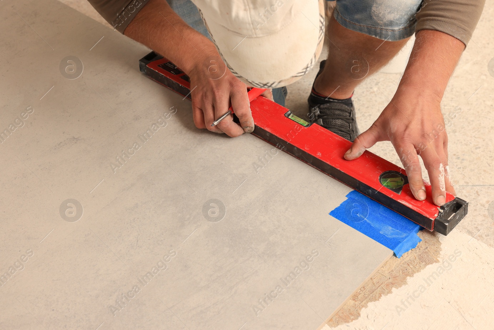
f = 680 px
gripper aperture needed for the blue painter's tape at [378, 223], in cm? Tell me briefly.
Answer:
The real-world width of the blue painter's tape at [378, 223] is close to 4.9cm.
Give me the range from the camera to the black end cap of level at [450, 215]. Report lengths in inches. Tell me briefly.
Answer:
The camera is separated from the black end cap of level at [450, 215] by 37.7in.
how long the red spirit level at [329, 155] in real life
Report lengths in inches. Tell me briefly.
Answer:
The estimated length of the red spirit level at [329, 155] is 21.5in.
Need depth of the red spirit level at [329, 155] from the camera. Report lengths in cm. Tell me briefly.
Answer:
The red spirit level at [329, 155] lies at roughly 105.4cm from the camera.
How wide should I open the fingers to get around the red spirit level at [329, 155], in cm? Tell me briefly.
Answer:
In reality, the red spirit level at [329, 155] is 5.8cm wide.
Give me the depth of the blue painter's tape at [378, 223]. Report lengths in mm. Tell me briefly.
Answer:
From where the picture was taken, the blue painter's tape at [378, 223] is about 991mm away.
